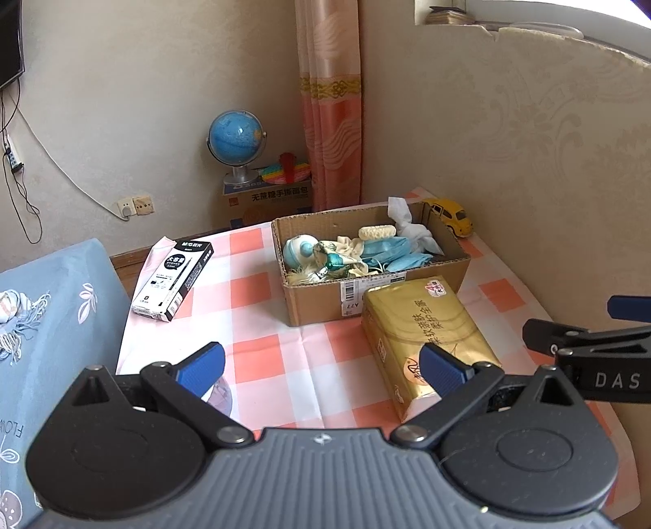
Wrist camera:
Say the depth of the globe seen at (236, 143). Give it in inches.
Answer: Roughly 38.1 inches.
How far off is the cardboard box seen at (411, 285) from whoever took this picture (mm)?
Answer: Roughly 313 millimeters.
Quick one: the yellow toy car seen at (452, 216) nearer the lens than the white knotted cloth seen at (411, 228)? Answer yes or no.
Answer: No.
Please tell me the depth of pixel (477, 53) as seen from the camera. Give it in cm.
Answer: Roughly 34.1 centimeters.
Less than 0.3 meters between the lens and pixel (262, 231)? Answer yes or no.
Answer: No.
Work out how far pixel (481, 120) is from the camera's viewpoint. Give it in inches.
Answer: Roughly 15.6 inches.
